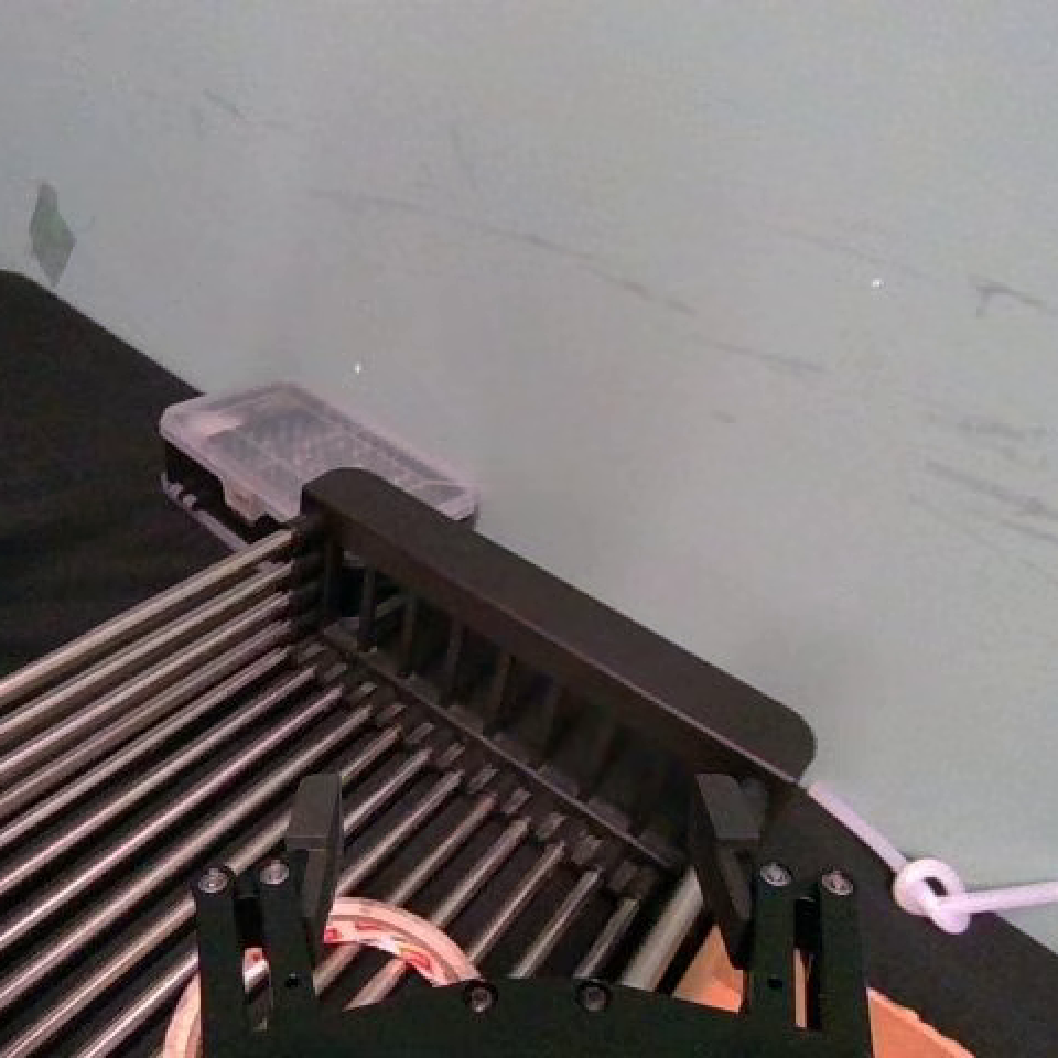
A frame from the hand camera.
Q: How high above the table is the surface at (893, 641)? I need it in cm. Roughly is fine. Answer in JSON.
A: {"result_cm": 9}
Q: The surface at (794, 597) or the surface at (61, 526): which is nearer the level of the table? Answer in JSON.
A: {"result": "surface at (61, 526)"}
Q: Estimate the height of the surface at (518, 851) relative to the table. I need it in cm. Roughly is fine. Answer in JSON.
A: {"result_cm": 0}
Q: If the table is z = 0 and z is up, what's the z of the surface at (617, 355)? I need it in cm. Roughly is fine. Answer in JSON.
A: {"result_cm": 15}
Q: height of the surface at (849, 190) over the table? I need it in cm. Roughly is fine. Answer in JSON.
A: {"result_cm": 23}
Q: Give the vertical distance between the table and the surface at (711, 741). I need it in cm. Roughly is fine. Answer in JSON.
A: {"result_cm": 8}
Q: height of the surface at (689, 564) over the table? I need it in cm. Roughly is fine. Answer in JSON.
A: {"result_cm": 7}
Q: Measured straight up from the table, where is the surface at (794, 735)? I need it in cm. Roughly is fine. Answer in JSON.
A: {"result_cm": 9}
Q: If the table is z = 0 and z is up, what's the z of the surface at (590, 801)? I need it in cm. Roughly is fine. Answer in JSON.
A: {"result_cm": 2}
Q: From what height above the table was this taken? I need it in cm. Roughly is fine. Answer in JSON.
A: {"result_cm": 28}
